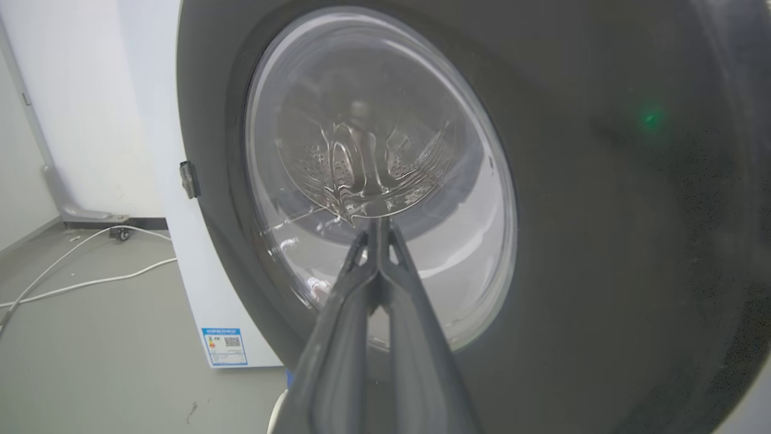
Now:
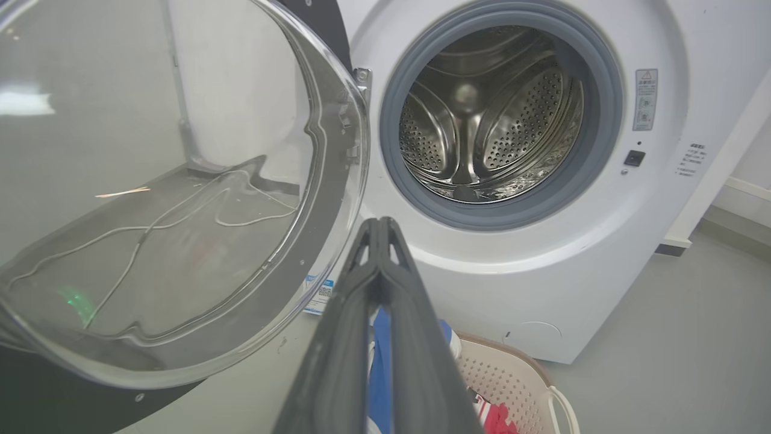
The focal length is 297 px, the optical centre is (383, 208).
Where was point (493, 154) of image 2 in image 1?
[396, 163]
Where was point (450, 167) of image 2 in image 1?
[359, 181]
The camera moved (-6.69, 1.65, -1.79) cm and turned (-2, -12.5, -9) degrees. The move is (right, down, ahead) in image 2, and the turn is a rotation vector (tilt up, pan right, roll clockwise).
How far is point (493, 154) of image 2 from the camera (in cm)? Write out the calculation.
Same point in image 1: (396, 163)
Lens distortion: small
With the camera's turn undone = (396, 163) rotated by (2, 12.5, 9) degrees = (471, 158)
Shift in x = 471 - 493 = -22 px
Pixels from centre = 471 - 383 = 88 px
Depth = (focal length * move right - pixels from centre * move ahead) / shift = (297 * (-6.69) - 88 * (-1.79)) / (-22) = (-1986.93 - (-157.52)) / (-22) = -1829.41 / (-22) = 83.2 cm
